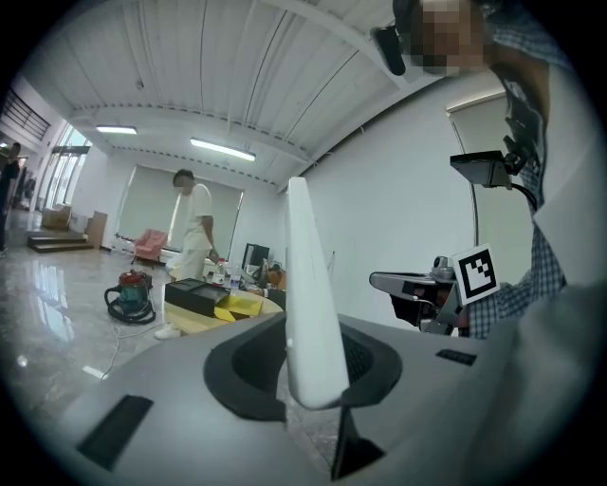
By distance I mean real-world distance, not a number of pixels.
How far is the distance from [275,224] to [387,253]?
3.528m

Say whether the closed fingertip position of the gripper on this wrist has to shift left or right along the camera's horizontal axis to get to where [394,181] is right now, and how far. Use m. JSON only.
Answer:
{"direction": "right", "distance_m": 0.846}

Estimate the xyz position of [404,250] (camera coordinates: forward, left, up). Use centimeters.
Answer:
(97.8, -80.1, -6.0)

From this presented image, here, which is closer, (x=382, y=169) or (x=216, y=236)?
(x=382, y=169)

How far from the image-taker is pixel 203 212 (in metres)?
1.115

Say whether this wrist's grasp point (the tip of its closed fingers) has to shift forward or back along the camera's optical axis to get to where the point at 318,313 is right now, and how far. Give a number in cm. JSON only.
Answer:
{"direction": "back", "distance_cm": 4.2}

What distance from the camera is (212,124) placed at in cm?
171.5

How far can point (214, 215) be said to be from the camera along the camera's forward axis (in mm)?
3640

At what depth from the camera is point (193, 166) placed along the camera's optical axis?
10.424ft

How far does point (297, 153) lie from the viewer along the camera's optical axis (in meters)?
2.355

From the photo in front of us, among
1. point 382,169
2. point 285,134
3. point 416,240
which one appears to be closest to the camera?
point 416,240

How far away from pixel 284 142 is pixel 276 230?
2278 mm

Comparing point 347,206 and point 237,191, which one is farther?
point 237,191

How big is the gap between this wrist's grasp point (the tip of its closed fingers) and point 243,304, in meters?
0.732

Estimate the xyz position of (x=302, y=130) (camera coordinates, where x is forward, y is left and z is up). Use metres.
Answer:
(1.936, -0.009, 1.773)

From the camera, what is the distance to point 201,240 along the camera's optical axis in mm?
1179

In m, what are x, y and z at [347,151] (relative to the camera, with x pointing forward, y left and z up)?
(1.810, -0.662, 1.310)

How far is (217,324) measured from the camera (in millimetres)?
475

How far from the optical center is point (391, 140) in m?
1.181

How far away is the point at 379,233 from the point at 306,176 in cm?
221.3

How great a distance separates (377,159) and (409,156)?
1.264 ft

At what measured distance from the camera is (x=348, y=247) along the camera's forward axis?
151.6 cm

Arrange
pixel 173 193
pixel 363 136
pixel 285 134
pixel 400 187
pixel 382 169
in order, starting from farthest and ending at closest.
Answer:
pixel 173 193 > pixel 285 134 > pixel 363 136 > pixel 382 169 > pixel 400 187

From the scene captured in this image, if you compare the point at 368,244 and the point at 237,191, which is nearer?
the point at 368,244

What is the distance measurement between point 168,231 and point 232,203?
1972mm

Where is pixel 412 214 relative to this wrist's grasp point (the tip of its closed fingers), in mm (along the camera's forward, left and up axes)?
(851, -865, 278)

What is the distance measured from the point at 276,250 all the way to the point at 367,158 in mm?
2853
